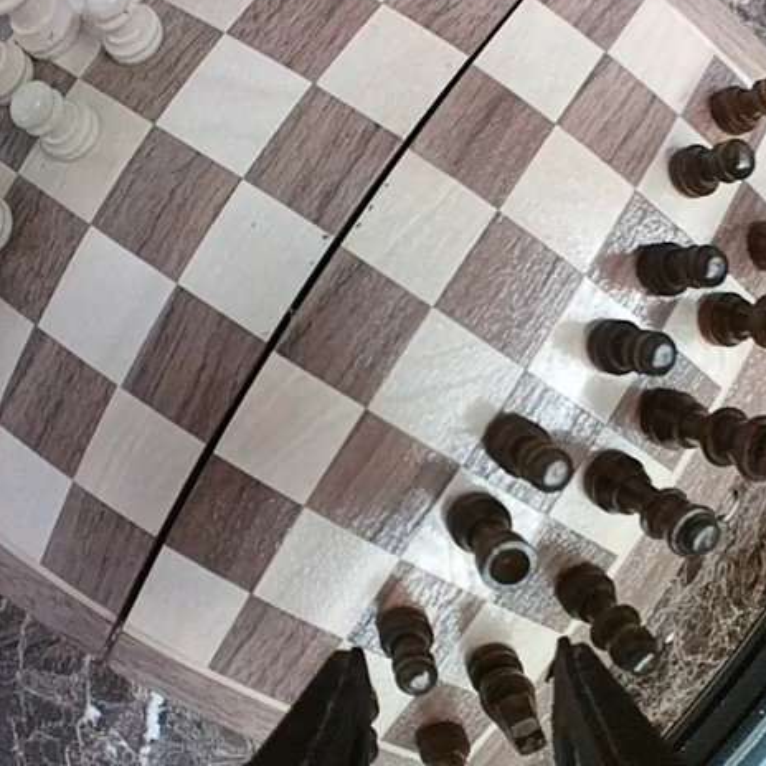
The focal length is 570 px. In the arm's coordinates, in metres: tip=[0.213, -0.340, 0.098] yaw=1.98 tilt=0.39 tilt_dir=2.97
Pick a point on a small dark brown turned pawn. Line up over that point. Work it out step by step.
Small dark brown turned pawn: pixel (735, 106)
Spot straight below the gripper: (412, 552)
Offset right in the image ≈ 0.099 m
Offset up in the image ≈ 0.128 m
Image right, in the arm's axes = (cos(yaw), sin(yaw)) = (cos(1.98), sin(1.98)) = (-0.398, 0.917)
Image up, in the arm's axes = (-sin(yaw), cos(yaw)) = (-0.917, -0.398)
Move = offset right * image right + offset up * image up = 0.099 * (-0.398, 0.917) + 0.128 * (-0.917, -0.398) = (-0.157, 0.040) m
Goal = tip + move = (0.213, -0.340) + (-0.157, 0.040) = (0.056, -0.300) m
Distance to move = sqrt((-0.157)^2 + 0.040^2) = 0.162 m
Lined up already (within 0.02 m)? 0.162 >= 0.02, so no
